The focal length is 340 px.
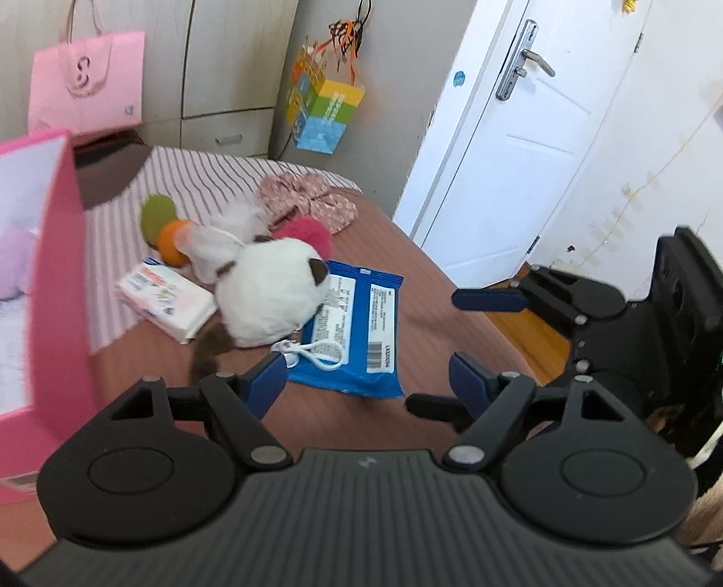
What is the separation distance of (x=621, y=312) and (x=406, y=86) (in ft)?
2.11

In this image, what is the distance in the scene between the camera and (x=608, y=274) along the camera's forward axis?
1.20m

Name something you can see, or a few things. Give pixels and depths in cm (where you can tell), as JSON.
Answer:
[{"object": "white plush", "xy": [270, 294], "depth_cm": 21.1}, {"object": "pink box", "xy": [58, 280]}]

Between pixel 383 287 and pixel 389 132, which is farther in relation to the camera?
pixel 389 132

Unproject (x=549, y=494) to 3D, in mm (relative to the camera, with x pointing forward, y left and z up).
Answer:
(42, -32, -37)

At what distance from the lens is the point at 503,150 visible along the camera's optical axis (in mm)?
809

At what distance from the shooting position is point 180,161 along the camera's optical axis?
41.4 cm

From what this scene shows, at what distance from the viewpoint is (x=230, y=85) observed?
874mm

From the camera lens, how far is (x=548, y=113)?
0.79m

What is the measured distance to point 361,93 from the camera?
68.4 centimetres

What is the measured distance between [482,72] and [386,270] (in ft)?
1.73

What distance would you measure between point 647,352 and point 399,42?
0.74m

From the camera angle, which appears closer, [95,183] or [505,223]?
[95,183]

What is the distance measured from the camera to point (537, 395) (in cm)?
9.4

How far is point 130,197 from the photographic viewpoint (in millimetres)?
329

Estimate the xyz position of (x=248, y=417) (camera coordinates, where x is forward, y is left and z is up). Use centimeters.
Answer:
(7.1, 2.7, -3.3)

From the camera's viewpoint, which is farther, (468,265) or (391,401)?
(468,265)

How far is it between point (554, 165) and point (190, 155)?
1.12 metres
